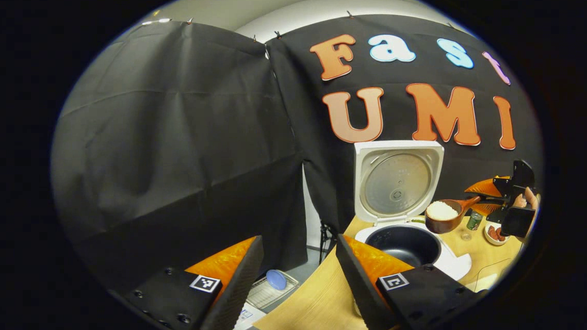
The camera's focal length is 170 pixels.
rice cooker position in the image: (408, 242)
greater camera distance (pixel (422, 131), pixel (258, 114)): pixel (258, 114)
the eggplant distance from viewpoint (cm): eggplant not found
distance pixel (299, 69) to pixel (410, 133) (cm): 79.9
